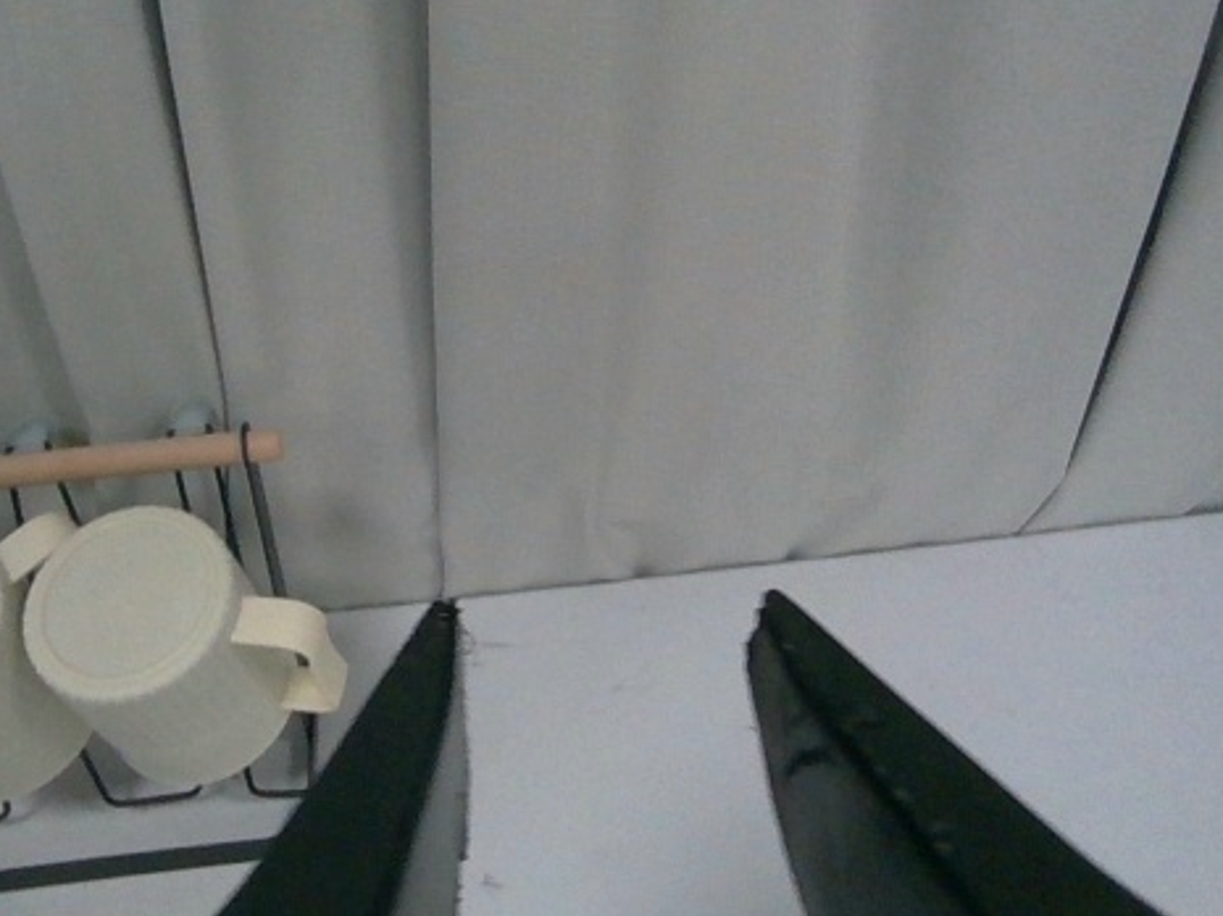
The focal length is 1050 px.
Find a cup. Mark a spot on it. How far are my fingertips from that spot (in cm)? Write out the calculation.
Where the fingertips would meet: at (556, 616), depth ≈ 10.0 cm
Cup: at (148, 630), depth ≈ 35.7 cm
Forward = object depth - fingertip depth = 35.7 - 10.0 = 25.7 cm
Right of the fingertips ≈ -11.9 cm
Down from the fingertips ≈ 6.3 cm
Distance = √(forward² + right² + down²) = √(25.7² + (-11.9)² + 6.3²) = 29.0 cm
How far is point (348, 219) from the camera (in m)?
0.42
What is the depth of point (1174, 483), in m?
0.58
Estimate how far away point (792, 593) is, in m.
0.58
